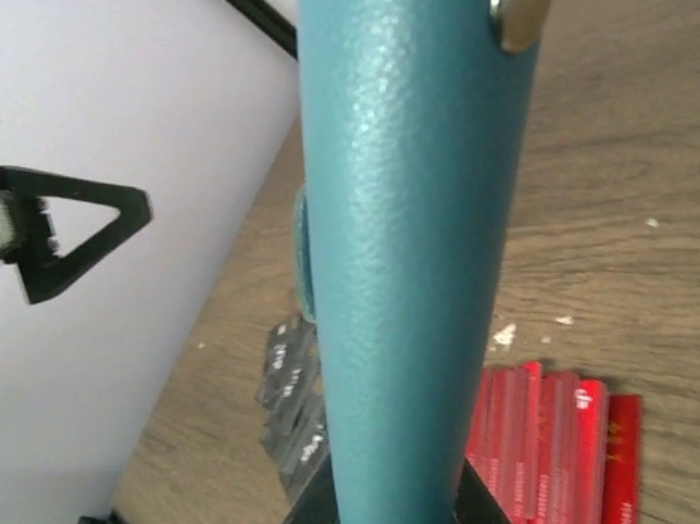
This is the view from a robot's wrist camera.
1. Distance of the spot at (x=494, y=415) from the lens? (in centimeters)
The camera is 33.0 cm from the spot at (x=494, y=415).
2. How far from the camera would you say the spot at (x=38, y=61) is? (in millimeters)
The camera is 721 mm from the spot at (x=38, y=61).
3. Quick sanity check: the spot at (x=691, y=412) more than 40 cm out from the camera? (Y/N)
N
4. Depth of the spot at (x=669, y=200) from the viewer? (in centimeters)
Somewhere near 32.5 cm.
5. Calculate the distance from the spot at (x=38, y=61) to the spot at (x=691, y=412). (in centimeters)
That's roughly 77.0 cm.
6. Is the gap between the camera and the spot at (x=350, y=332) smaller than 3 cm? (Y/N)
N
